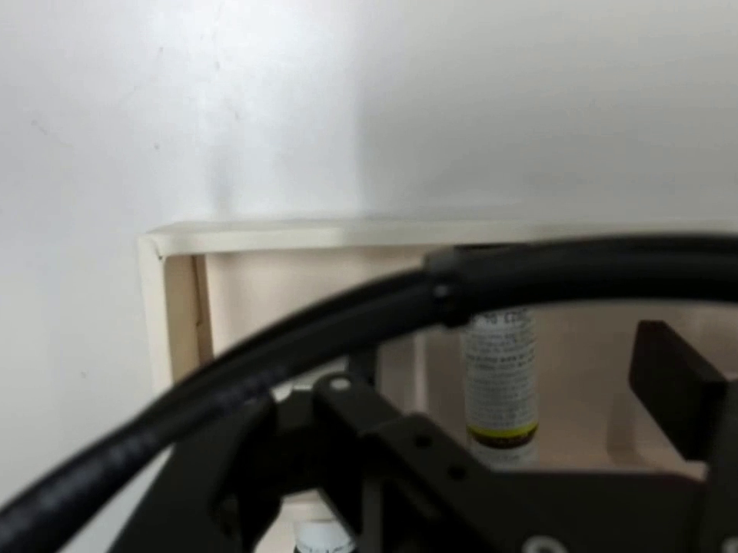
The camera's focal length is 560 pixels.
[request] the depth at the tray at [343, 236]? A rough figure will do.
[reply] approximately 0.17 m
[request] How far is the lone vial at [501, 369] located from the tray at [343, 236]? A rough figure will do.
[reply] approximately 0.06 m
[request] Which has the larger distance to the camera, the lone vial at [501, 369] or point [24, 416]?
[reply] point [24, 416]
